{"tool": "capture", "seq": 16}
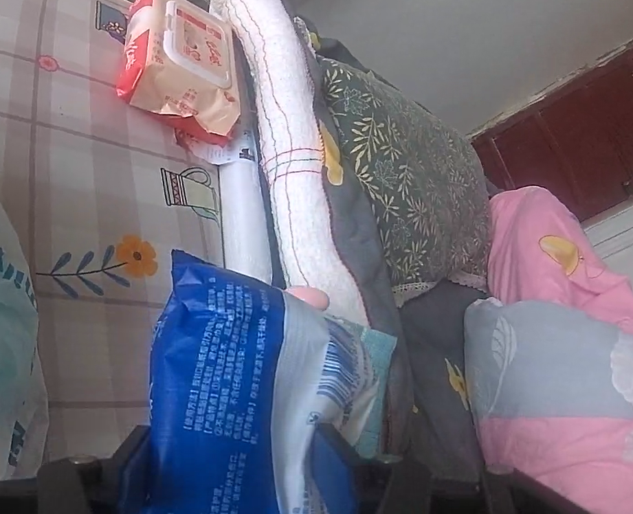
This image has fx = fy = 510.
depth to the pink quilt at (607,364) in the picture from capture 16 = 52.2 cm
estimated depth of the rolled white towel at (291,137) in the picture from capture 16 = 46.9 cm
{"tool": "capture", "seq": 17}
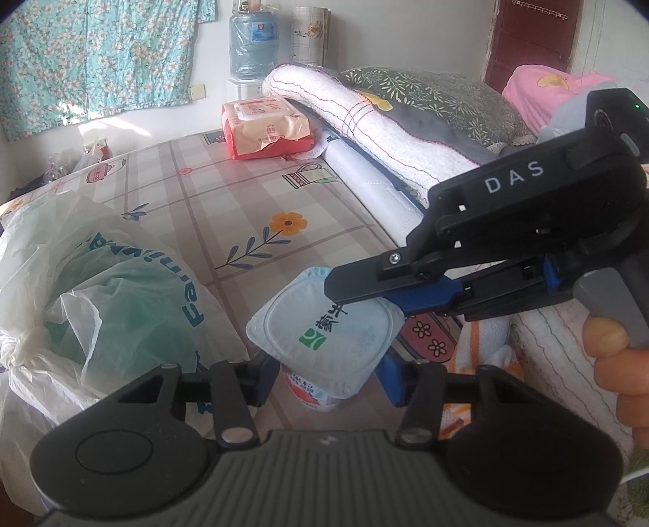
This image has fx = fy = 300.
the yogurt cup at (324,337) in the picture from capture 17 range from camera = 13.4 cm
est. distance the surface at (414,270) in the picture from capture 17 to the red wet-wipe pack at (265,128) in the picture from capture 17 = 32.9 cm
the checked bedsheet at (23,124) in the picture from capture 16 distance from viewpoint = 33.9 cm
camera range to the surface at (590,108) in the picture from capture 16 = 252.4 cm
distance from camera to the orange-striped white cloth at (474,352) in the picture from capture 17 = 16.0 cm
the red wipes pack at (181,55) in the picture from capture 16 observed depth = 43.3 cm
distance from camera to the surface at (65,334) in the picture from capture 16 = 29.6 cm
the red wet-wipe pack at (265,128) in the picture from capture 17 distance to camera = 36.3 cm
